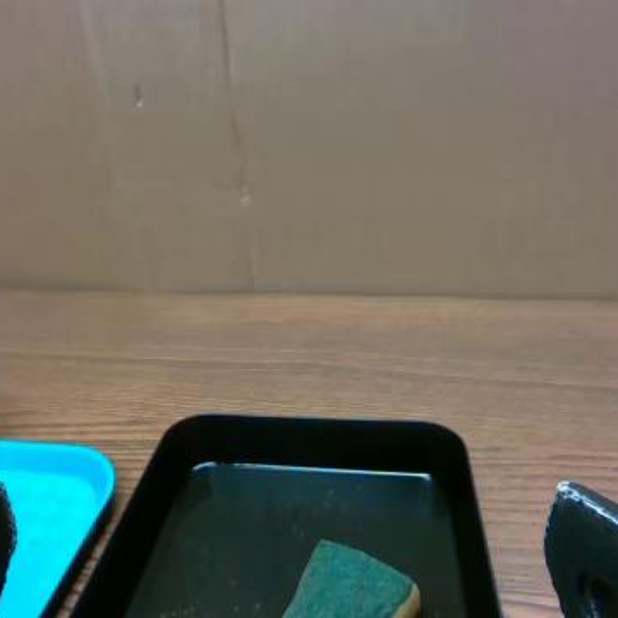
hand-cam up/down offset from the gripper axis to the sponge ... Down 6.0 in.
left/right shift for the sponge ... Right 1.3 in.
the sponge offset from fingertips along pointing direction ... 4.3 in.
